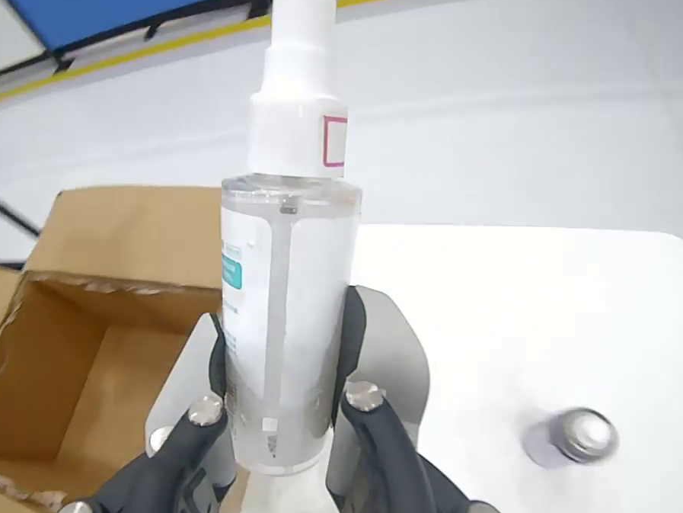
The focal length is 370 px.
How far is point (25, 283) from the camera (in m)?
0.451
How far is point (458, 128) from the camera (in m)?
1.305
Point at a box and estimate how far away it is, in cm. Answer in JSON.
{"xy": [41, 363], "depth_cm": 48.1}
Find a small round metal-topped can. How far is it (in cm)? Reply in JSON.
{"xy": [569, 437], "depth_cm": 28.7}
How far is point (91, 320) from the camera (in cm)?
54.9
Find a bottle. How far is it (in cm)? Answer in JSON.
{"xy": [284, 295], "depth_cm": 9.6}
